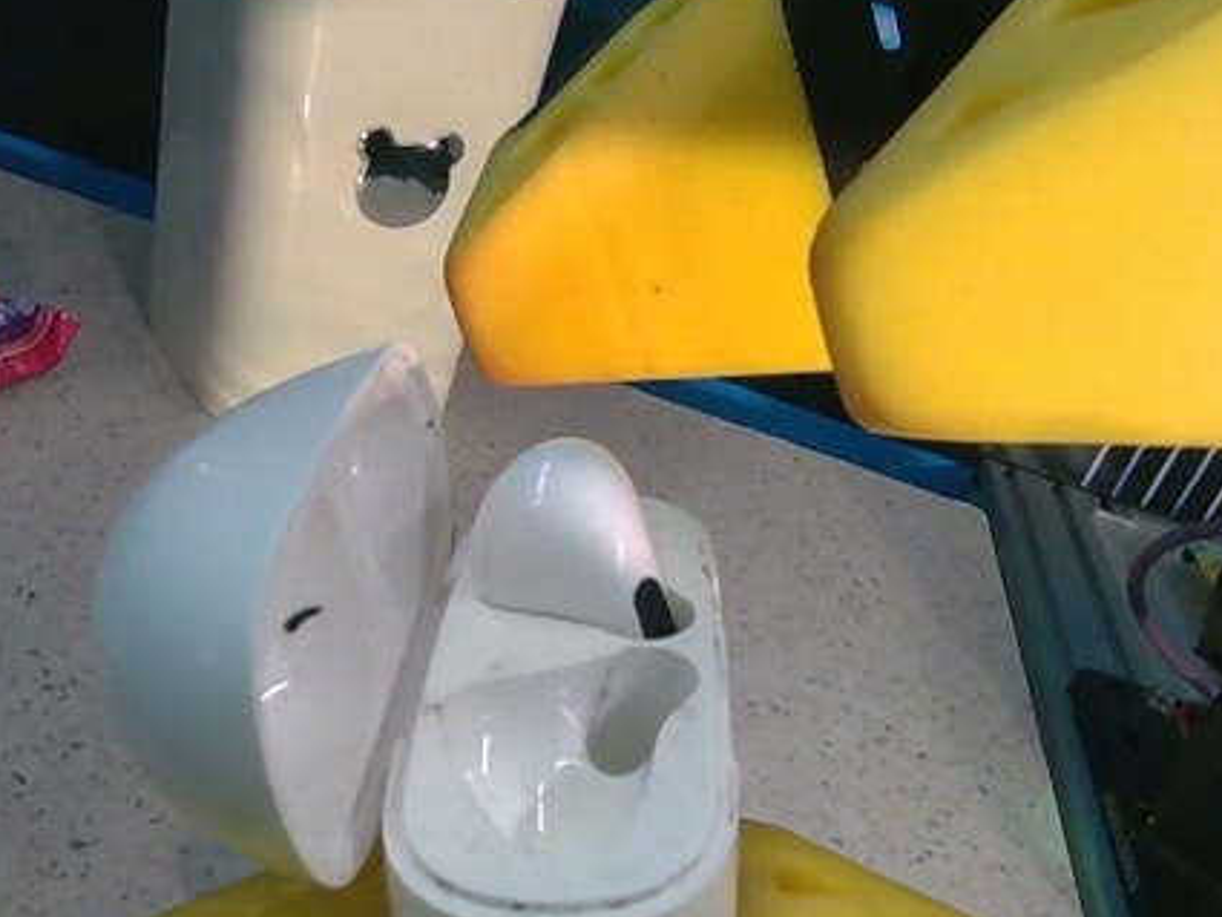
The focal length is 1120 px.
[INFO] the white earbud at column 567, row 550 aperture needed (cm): 1.3
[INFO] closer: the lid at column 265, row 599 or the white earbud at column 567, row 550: lid
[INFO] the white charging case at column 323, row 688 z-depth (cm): 6.5
